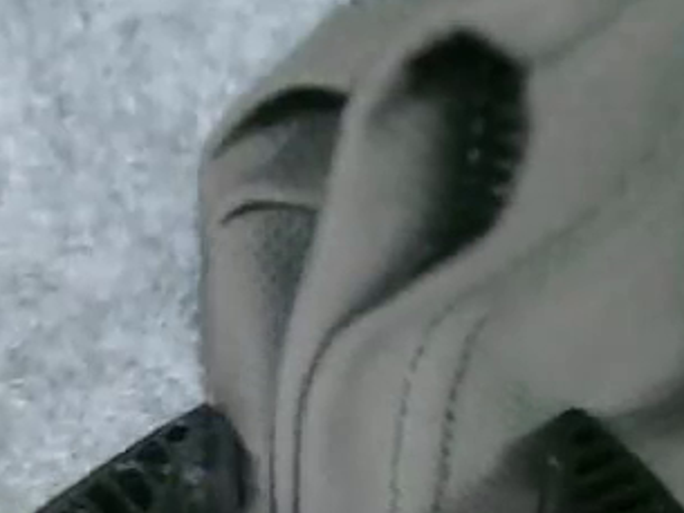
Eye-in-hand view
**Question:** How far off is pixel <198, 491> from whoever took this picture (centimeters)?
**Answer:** 11.4

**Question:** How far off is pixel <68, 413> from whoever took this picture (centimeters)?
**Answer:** 11.7

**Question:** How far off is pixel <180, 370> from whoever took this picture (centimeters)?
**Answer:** 11.4

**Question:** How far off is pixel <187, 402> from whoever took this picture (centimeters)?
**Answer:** 11.6

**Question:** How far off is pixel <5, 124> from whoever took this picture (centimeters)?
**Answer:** 10.1

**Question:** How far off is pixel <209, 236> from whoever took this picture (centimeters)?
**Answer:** 10.5

